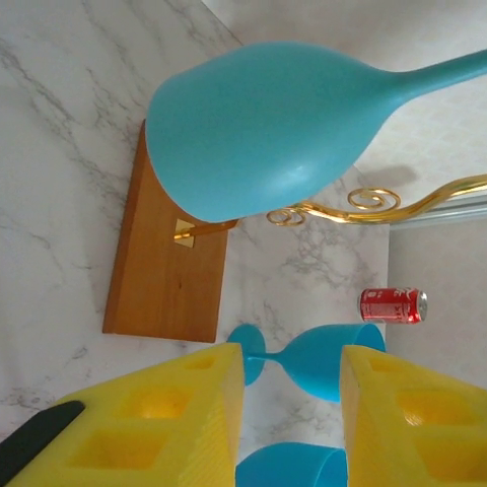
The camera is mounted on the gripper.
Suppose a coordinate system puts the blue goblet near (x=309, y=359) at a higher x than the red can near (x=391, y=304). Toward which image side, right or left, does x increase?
Left.
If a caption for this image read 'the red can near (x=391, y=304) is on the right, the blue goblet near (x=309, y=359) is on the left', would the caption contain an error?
No.
